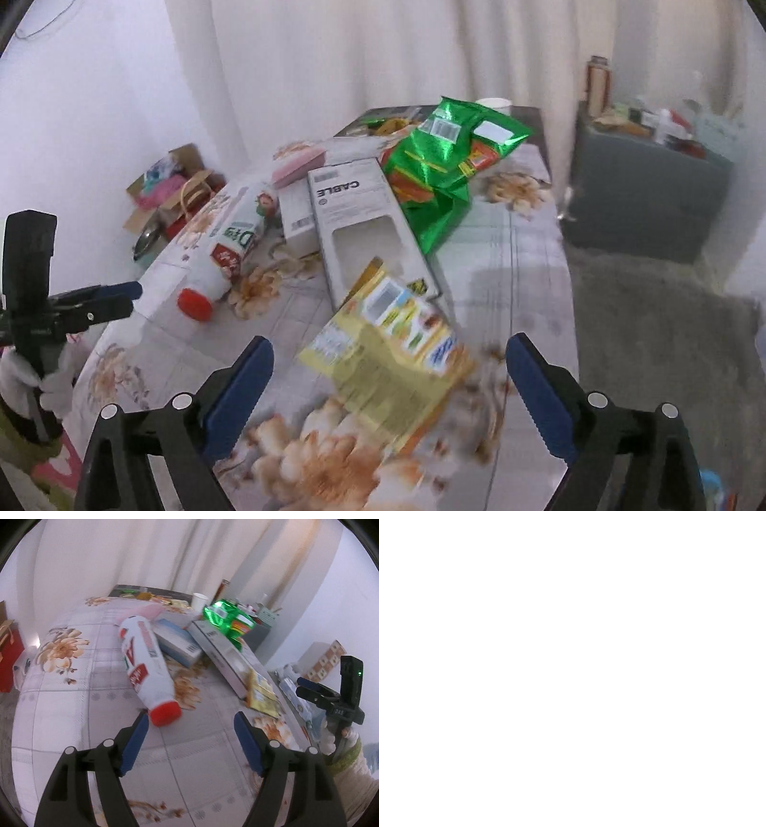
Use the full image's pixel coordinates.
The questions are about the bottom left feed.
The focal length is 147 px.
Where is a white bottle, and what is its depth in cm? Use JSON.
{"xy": [145, 663], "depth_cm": 18.8}
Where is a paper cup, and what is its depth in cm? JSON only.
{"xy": [199, 600], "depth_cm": 59.7}
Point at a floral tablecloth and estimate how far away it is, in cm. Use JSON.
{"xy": [71, 704], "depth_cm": 16.0}
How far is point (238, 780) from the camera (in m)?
0.173
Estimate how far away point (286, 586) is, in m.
0.972
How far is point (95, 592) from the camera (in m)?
0.572
